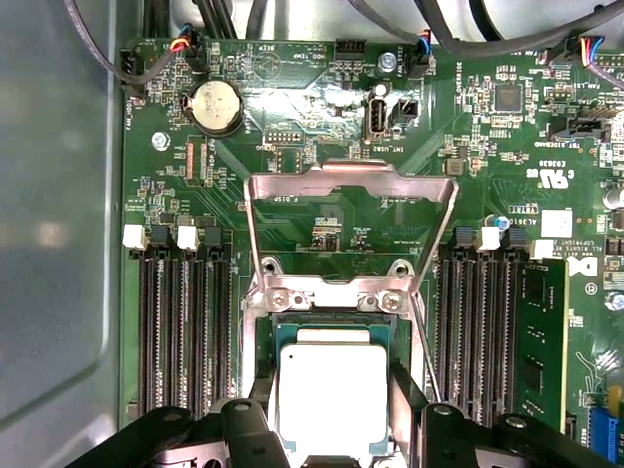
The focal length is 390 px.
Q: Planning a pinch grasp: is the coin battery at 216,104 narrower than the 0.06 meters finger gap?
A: Yes
